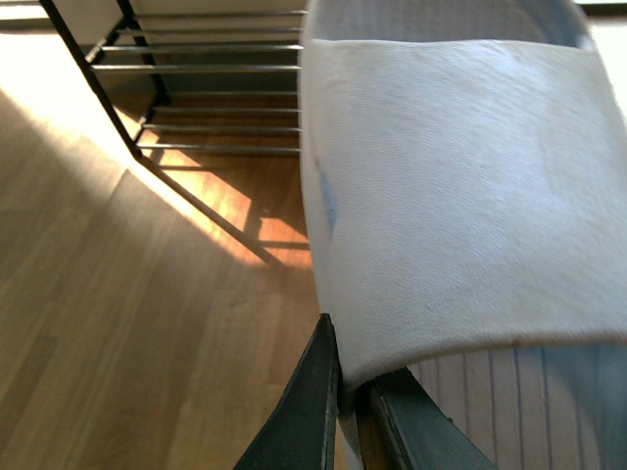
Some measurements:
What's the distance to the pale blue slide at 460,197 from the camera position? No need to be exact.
The depth is 3 inches.
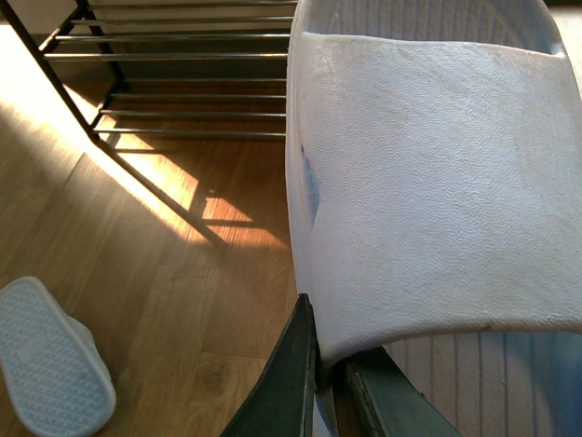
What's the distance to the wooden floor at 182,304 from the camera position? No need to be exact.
The depth is 23 inches.
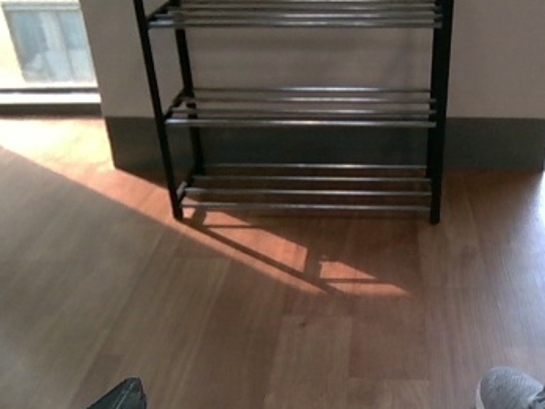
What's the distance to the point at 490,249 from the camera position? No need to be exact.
The depth is 40 inches.
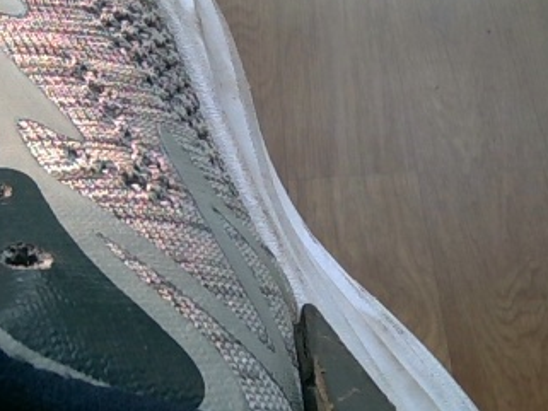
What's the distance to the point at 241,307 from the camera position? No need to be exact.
The depth is 3 inches.
